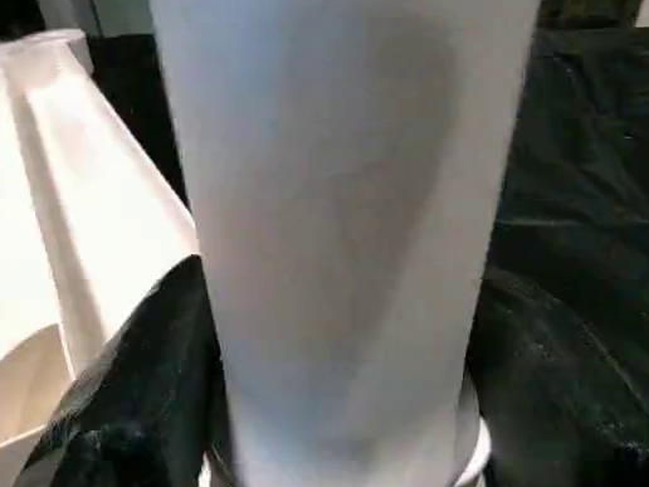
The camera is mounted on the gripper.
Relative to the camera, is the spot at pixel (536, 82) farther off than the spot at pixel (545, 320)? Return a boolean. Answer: True
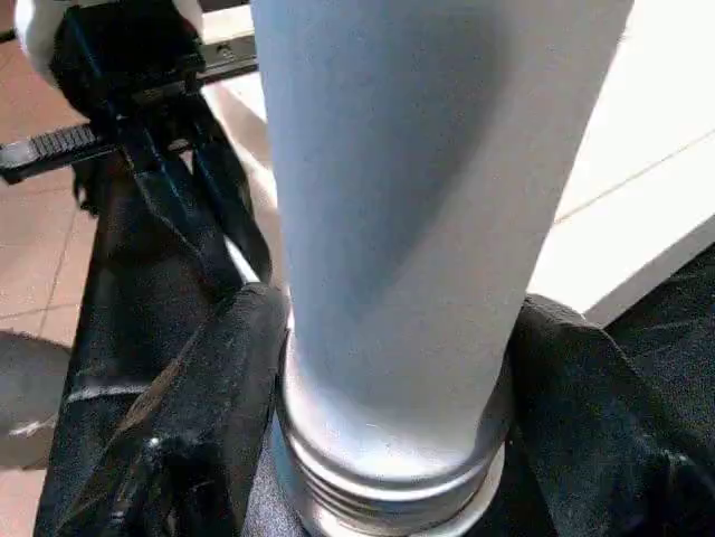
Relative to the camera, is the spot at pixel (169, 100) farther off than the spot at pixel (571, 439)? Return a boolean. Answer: True
